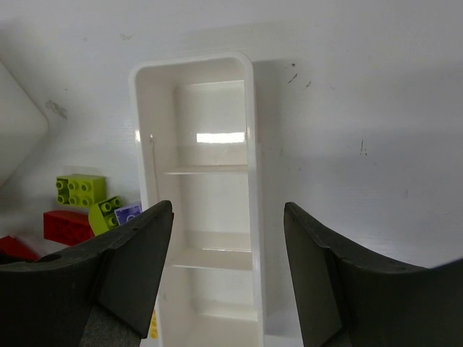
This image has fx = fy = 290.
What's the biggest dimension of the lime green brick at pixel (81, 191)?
5.1 centimetres
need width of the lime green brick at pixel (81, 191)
3.4 centimetres
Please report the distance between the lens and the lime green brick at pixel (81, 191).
30.0 centimetres
